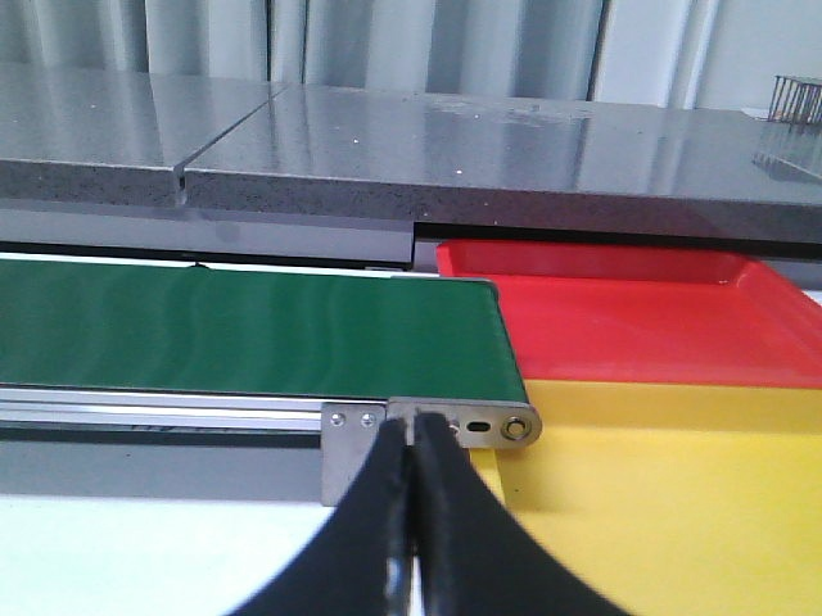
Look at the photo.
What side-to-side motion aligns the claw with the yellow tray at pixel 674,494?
Right by 15.0 centimeters
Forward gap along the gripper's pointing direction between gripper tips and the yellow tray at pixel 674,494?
20.7 centimeters
